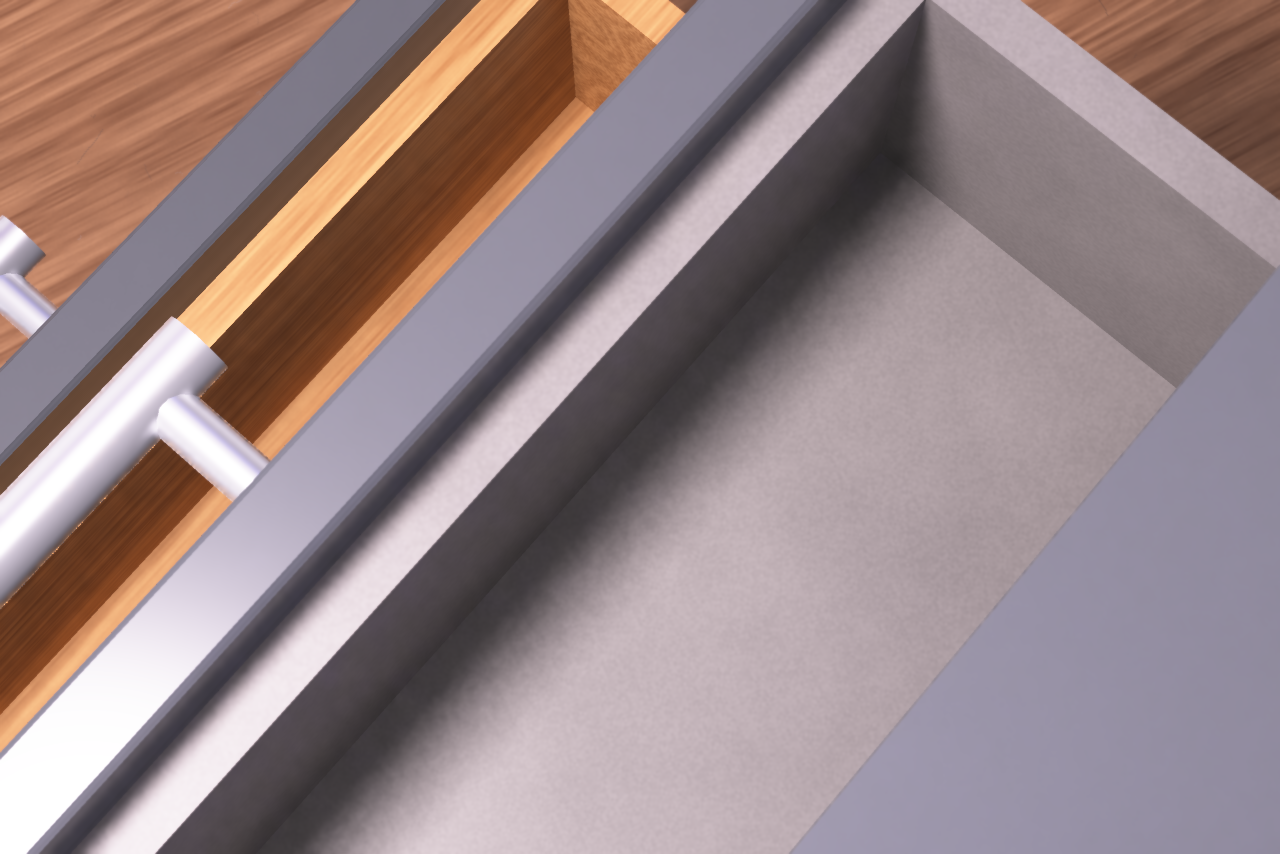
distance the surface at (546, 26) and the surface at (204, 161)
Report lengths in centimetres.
7.4 cm
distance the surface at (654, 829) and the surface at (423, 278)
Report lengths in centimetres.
15.4 cm
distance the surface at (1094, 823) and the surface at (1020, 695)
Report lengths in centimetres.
1.7 cm
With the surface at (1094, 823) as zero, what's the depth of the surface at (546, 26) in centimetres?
16.1 cm
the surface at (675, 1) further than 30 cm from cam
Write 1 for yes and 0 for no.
1
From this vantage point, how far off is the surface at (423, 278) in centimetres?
44.2 cm
